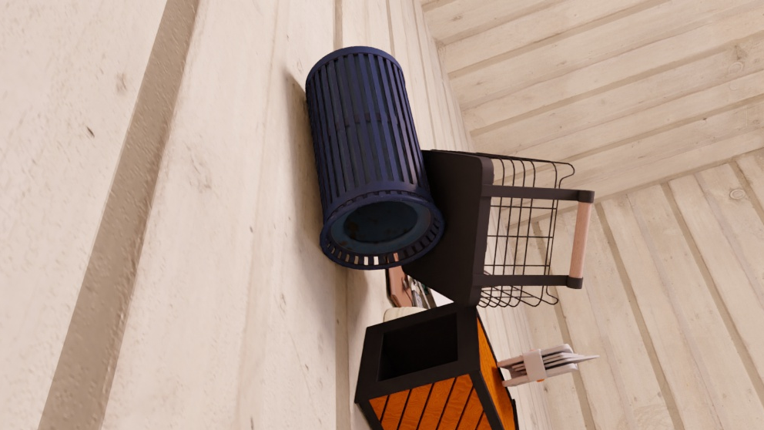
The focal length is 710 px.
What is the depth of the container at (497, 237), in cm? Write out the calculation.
Edges: (402, 268), (583, 266)
Real size ≈ 21.7 cm
Size in the image = √((583 - 402)² + (268 - 266)²) = 181 px
Distance from the camera = focal length · real size / size in the image = 710 · 21.7 / 181 = 85.1 cm
